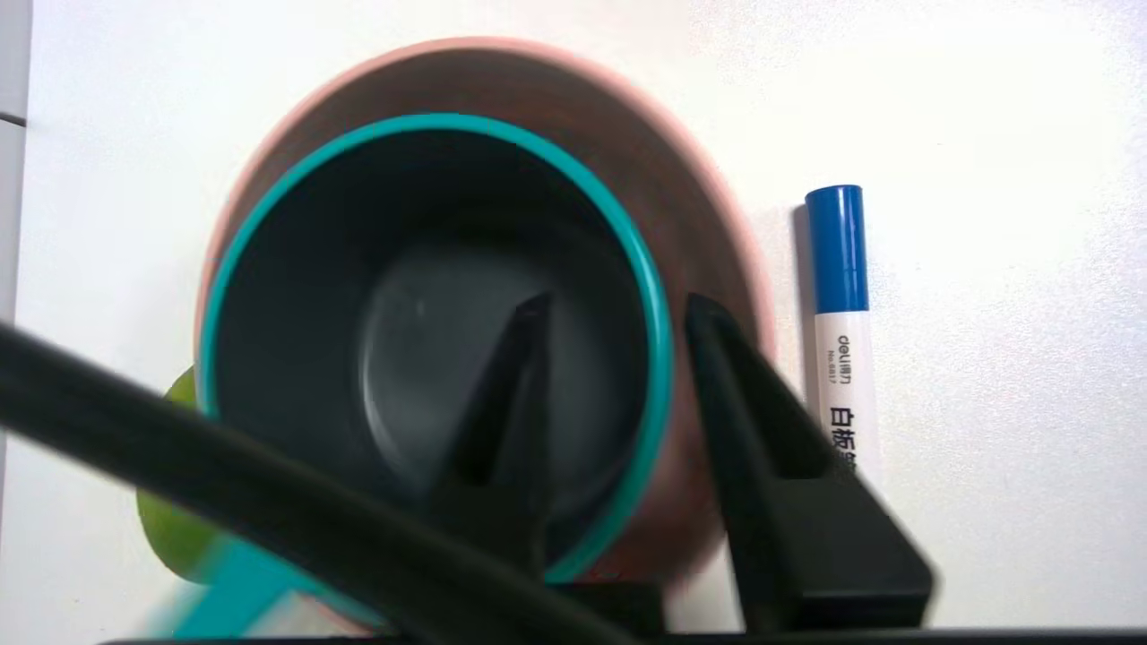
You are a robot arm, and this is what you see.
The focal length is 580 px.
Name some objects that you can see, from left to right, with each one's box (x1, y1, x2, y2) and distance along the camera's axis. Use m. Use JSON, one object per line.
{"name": "green fruit", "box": [137, 369, 219, 582], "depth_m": 0.182}
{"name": "blue whiteboard marker", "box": [806, 185, 883, 489], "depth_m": 0.170}

